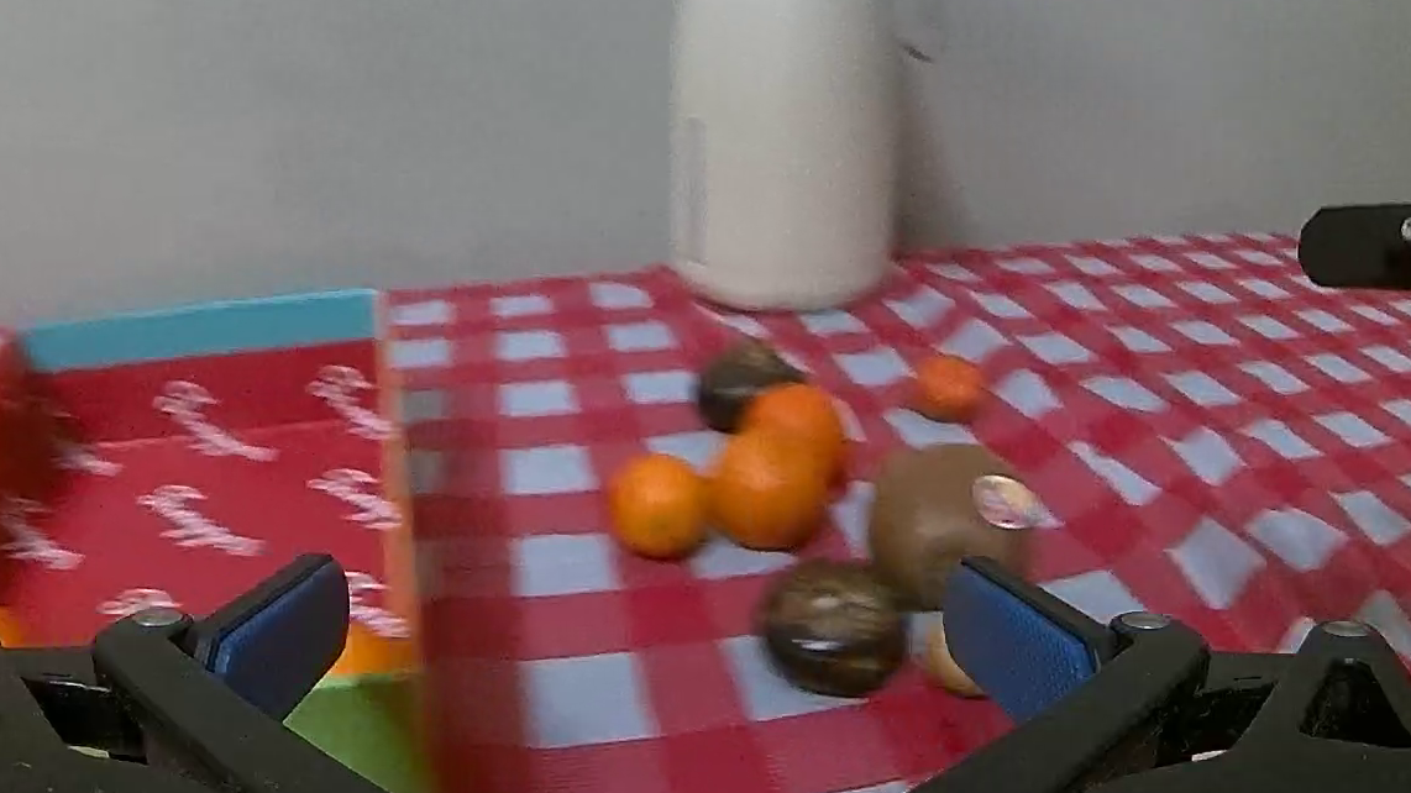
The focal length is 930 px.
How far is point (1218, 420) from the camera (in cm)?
34.4
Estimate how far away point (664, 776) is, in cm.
19.9
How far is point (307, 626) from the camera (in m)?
0.118
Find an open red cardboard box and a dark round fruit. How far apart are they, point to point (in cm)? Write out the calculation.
Open red cardboard box: pixel (205, 477), depth ≈ 32.0 cm
Dark round fruit: pixel (832, 628), depth ≈ 21.9 cm
Difference in the image plane ≈ 21.3 cm
Depth difference = 32.0 − 21.9 = 10.1 cm
Distance = √(difference in the image plane² + depth difference²) = √(21.3² + 10.1²) = 23.6 cm
